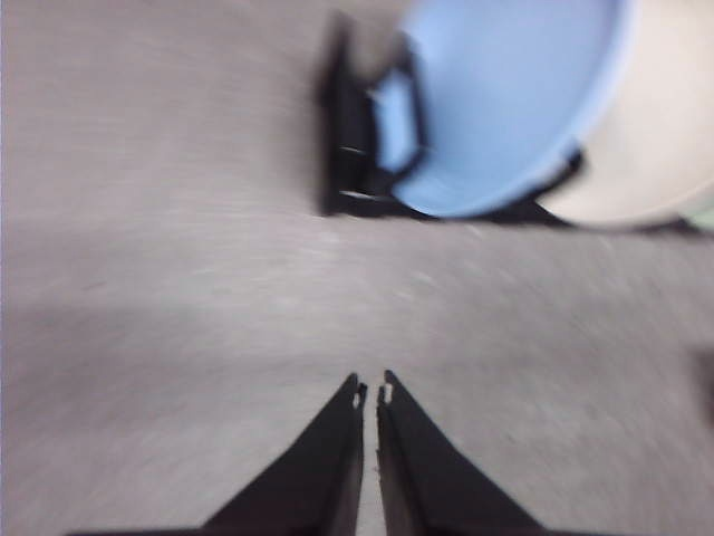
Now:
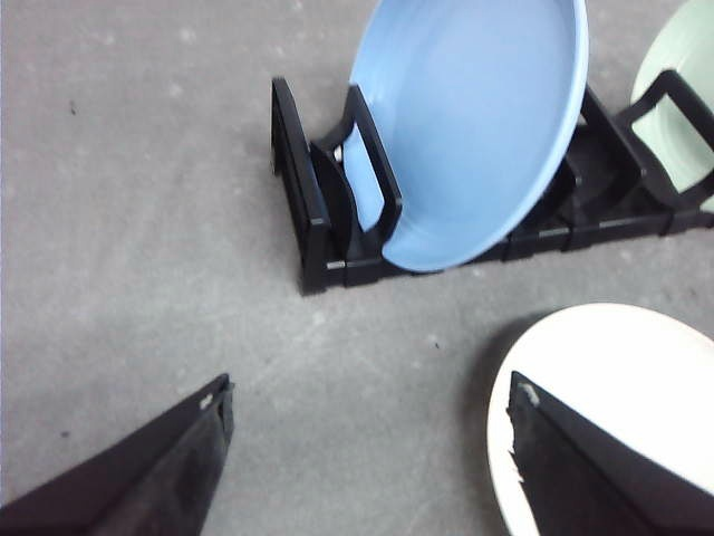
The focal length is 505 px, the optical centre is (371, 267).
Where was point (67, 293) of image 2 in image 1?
[113, 165]
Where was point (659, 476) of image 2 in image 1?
on the gripper
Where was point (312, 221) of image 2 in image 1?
[345, 149]
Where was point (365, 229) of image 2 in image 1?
[388, 169]
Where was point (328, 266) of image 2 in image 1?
[346, 194]
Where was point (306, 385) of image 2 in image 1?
[307, 291]
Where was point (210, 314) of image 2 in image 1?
[235, 212]
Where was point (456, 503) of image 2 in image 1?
hidden
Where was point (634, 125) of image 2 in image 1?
hidden
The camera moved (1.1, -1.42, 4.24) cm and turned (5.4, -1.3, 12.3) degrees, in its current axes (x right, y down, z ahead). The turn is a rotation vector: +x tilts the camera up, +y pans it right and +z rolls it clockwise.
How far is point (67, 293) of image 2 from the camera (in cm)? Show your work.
Match in image 1: (113, 165)
Lens distortion: small
Corrected for the turn = (113, 165) rotated by (-5.4, 1.3, -12.3) degrees = (119, 269)
Shift in x = 119 - 67 = 52 px
Pixels from centre = 119 - 371 = -252 px
Depth = (focal length × move right - pixels from centre × move ahead) / shift = (505 × 1.1 - (-252) × 4.24) / 52 = (555.5 - (-1068.48)) / 52 = 1623.98 / 52 = 31.2 cm
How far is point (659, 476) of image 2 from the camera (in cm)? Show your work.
Match in image 1: it moves with the camera, so can't triangulate
Depth ≈ 8.2 cm
